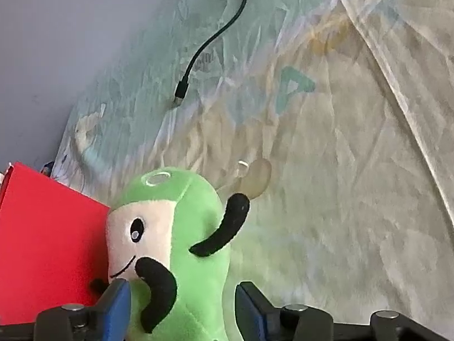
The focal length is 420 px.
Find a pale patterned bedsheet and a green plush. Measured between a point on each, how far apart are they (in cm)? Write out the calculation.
Pale patterned bedsheet: at (415, 93), depth ≈ 19.1 cm
Green plush: at (169, 231), depth ≈ 20.9 cm
Offset in the image plane ≈ 14.8 cm
Depth offset = 20.9 - 19.1 = 1.8 cm
Straight-line distance = sqrt(offset in the image plane^2 + depth offset^2) = sqrt(14.8^2 + 1.8^2) = 14.9 cm
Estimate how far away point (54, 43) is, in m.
0.659
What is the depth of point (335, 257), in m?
0.193
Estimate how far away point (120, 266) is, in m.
0.216
